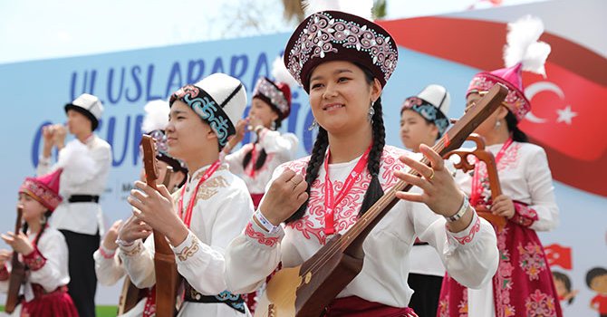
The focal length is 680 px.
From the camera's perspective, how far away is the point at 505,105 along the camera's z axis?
148 inches

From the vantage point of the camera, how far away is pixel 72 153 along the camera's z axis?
17.8 feet

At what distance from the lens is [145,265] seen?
8.84 feet

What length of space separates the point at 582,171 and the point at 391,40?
3428 mm

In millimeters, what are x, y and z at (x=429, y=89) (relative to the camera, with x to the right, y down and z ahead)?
(842, -462, 4547)

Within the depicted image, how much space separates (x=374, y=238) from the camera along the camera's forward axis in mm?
1821

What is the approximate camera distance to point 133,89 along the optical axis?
7.00 metres

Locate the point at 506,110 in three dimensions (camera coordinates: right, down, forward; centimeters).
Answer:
(112, -27, 377)

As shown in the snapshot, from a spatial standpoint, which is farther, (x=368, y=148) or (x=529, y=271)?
(x=529, y=271)

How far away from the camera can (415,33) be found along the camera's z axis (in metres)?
5.67

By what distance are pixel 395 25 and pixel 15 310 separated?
3.65 m

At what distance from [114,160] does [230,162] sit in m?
2.44

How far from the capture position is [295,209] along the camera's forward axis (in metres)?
1.74

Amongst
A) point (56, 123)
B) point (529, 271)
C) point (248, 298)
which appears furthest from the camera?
point (56, 123)

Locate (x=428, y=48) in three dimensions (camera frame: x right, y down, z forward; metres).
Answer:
(1.03, -0.90, 5.59)

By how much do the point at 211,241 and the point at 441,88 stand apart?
253 centimetres

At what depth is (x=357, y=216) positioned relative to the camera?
72.5 inches

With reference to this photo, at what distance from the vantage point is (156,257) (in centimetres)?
246

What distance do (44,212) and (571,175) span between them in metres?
3.85

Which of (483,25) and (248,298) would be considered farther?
(483,25)

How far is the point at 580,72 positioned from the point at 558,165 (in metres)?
0.69

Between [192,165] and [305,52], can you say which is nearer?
[305,52]

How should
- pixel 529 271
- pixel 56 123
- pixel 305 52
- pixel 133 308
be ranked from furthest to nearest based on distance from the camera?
pixel 56 123 > pixel 529 271 > pixel 133 308 > pixel 305 52
